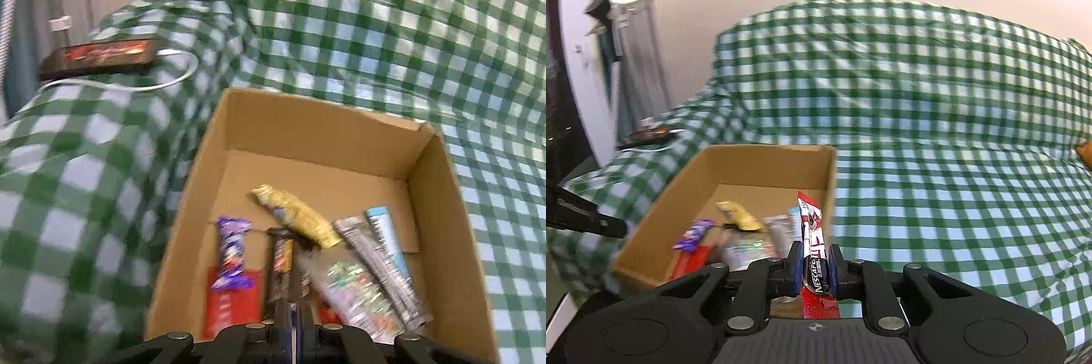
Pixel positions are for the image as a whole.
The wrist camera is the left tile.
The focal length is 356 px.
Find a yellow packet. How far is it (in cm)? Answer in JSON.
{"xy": [298, 214], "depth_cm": 40.5}
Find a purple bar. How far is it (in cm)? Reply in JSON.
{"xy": [232, 254], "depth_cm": 35.5}
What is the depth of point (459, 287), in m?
0.334
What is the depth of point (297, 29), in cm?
61.8
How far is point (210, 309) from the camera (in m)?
0.335
